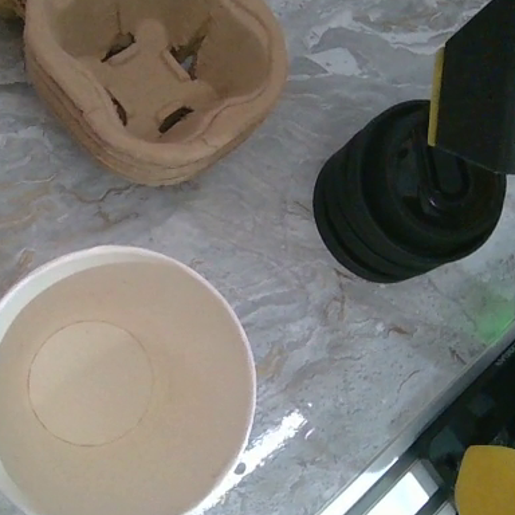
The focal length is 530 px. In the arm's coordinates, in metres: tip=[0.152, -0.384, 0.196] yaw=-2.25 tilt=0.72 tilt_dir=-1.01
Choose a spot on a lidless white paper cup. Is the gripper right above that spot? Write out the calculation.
Lidless white paper cup: at (111, 392)
Going straight down, the gripper lands at: (96, 427)
Error right in the image: about 0.007 m
Error up in the image: about 0.017 m
Image right, in the arm's axes = (cos(yaw), sin(yaw)) = (cos(-2.25), sin(-2.25)) = (-0.628, -0.778)
Image up, in the arm's axes = (-sin(yaw), cos(yaw)) = (0.778, -0.628)
Move = error right * image right + error up * image up = 0.007 * (-0.628, -0.778) + 0.017 * (0.778, -0.628) = (0.009, -0.016) m
Target = tip + move = (0.152, -0.384) + (0.009, -0.016) = (0.161, -0.400) m
Length of the move = sqrt(0.009^2 + (-0.016)^2) = 0.018 m
Lined up (within 0.02 m)? 0.018 < 0.02, so yes
